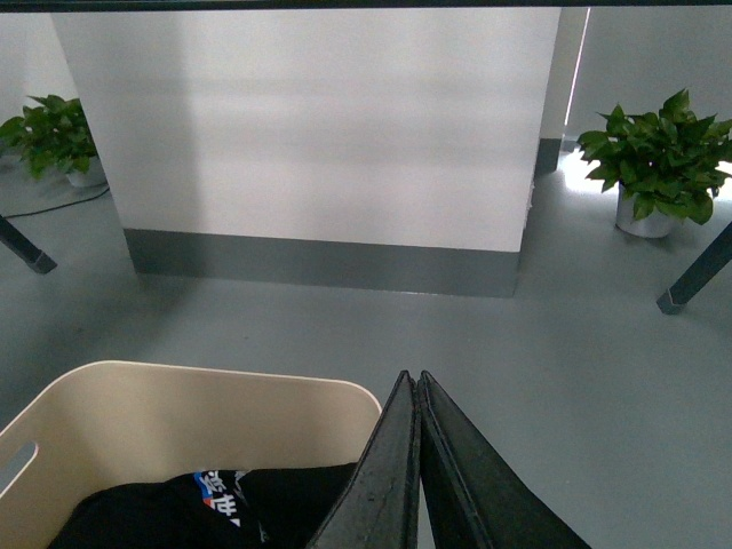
How far from the camera would you say the spot at pixel (182, 380) is? Report lengths in meters. Use a full sentence.
In camera coordinates, the spot at pixel (182, 380) has a depth of 0.465 m.
I'm wondering how far the spot at pixel (182, 380) is from the spot at pixel (692, 137). Report lengths in meters. Use a full sentence.
The estimated distance from the spot at pixel (182, 380) to the spot at pixel (692, 137) is 1.273 m.
Depth of the spot at pixel (642, 136) from the viewer? Report lengths in meters. Use a full sentence.
Measured from the camera, the spot at pixel (642, 136) is 1.132 m away.
Could you estimate how far the spot at pixel (500, 507) is from the camera? Report lengths in meters. Use a full sentence.
In camera coordinates, the spot at pixel (500, 507) has a depth of 0.063 m.
Please give distance of the spot at pixel (160, 352) from the spot at pixel (642, 136). Report lengths in meters. Use a full sentence.
A string stretched from the spot at pixel (160, 352) to the spot at pixel (642, 136) would measure 1.223 m.
Using depth, how far is the spot at pixel (149, 453) from the spot at pixel (512, 311)? Report lengths in meters. Use a full sentence.
The real-world distance between the spot at pixel (149, 453) and the spot at pixel (512, 311) is approximately 0.740 m.
